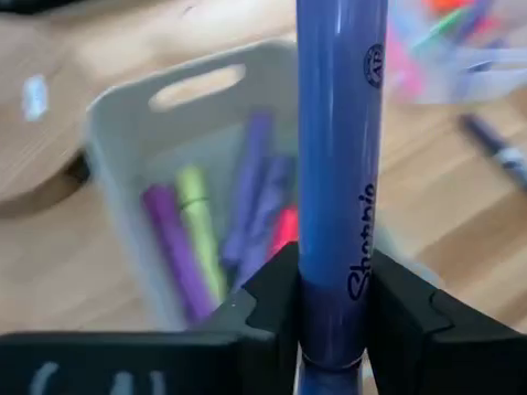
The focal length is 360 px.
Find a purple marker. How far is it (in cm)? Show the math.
Pixel: (259, 128)
Opposite edges: (232, 266), (264, 109)
Apparent size = √((264 − 232)² + (266 − 109)²) = 160 px
Real size ≈ 11.9 cm
Distance = focal length × real size / apparent size = 360 × 11.9 / 160 = 26.8 cm
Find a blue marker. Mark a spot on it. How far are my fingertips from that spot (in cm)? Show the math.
Where the fingertips would meet: pixel (333, 262), depth ≈ 11.0 cm
Blue marker: pixel (340, 21), depth ≈ 6.2 cm
Ahead = object depth − fingertip depth = 6.2 − 11.0 = -4.8 cm
Right of the fingertips ≈ -0.3 cm
Down from the fingertips ≈ -5.0 cm
Straight-line distance = √(ahead² + right² + down²) = √((-4.8)² + (-0.3)² + (-5.0)²) = 6.9 cm
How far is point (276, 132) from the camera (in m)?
0.278
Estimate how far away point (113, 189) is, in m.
0.188
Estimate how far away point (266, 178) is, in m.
0.262
